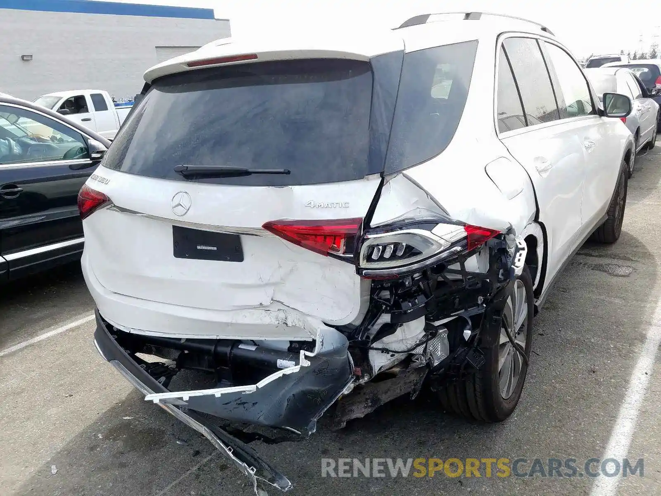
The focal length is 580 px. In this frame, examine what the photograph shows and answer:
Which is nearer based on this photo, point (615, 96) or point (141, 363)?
point (141, 363)

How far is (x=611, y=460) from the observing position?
2.64 meters

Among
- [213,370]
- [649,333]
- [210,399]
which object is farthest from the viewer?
[649,333]

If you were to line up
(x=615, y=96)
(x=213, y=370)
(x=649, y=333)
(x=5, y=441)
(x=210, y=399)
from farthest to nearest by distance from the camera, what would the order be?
(x=615, y=96) → (x=649, y=333) → (x=5, y=441) → (x=213, y=370) → (x=210, y=399)

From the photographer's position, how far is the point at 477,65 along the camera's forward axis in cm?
271

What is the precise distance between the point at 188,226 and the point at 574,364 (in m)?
2.48

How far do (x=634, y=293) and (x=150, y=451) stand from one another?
3.70 metres

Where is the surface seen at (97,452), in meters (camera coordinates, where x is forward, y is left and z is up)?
(2.96, 1.20, -1.05)

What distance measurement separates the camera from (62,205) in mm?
5047

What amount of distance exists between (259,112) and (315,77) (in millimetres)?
276

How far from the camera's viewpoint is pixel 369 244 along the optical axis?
208cm

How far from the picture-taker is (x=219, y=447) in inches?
85.0

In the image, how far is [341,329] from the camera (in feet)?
7.27

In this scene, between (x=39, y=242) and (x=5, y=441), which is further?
(x=39, y=242)

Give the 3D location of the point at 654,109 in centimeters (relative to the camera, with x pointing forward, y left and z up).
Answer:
(1055, -593, 254)

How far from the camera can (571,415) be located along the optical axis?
299cm

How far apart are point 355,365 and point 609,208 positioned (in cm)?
372

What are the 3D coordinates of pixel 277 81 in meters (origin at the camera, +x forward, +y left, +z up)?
(2.44, 0.22, 0.71)

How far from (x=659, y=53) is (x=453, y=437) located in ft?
198

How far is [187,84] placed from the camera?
107 inches

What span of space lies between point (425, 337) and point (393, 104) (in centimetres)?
94

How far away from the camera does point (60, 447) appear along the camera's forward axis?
3027 mm

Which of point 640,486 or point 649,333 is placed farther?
point 649,333
